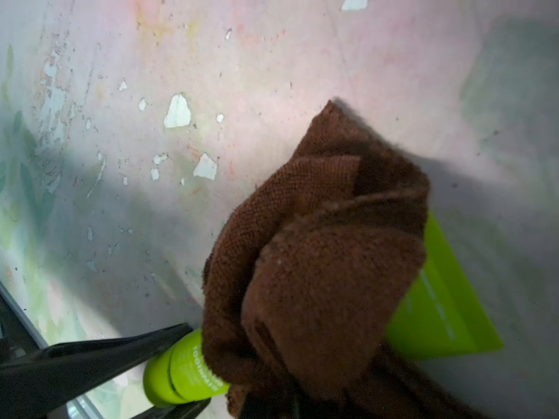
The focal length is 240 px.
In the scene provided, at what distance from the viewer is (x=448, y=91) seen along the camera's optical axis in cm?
8.1

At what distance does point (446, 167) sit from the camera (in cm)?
8.2

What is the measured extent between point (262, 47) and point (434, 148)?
84 millimetres

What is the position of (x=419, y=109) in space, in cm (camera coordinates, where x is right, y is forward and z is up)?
(4.9, 8.5, 3.3)

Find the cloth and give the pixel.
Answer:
(317, 283)

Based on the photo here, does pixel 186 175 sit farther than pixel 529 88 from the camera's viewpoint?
Yes

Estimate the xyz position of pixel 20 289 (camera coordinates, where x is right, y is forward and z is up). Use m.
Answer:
(-0.299, 0.260, -0.086)

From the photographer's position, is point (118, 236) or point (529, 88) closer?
point (529, 88)

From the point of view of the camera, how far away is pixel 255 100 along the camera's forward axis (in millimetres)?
113

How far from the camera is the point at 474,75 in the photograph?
7.8cm

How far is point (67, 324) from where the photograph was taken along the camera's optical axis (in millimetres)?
214

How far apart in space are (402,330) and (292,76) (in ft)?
0.34

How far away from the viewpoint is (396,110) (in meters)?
0.09

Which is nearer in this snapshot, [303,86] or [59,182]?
[303,86]

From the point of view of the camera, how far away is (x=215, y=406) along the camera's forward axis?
13.6 cm

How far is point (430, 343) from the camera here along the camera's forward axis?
84 mm

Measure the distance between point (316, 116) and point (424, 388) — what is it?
10.3cm

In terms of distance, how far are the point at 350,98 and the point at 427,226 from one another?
5.3cm
